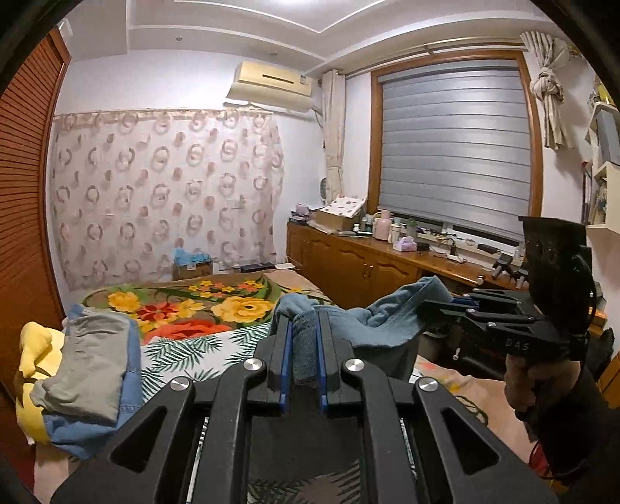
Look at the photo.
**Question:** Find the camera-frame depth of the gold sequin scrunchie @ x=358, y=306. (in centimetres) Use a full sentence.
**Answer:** I can't answer that: there isn't a gold sequin scrunchie in the photo.

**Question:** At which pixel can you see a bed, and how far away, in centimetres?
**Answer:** x=202, y=349, 44.1 centimetres

